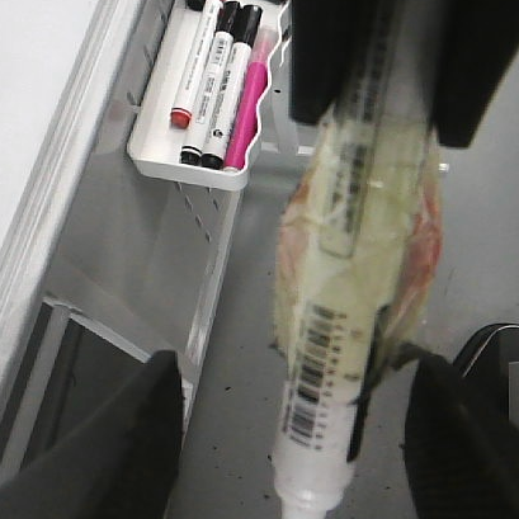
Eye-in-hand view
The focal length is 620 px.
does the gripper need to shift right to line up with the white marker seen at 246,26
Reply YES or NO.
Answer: NO.
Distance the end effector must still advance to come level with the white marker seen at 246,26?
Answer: The white marker seen at 246,26 is 405mm ahead.
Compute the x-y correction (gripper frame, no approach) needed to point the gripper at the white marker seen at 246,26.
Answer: The gripper should go 32mm to the left and 43mm up.
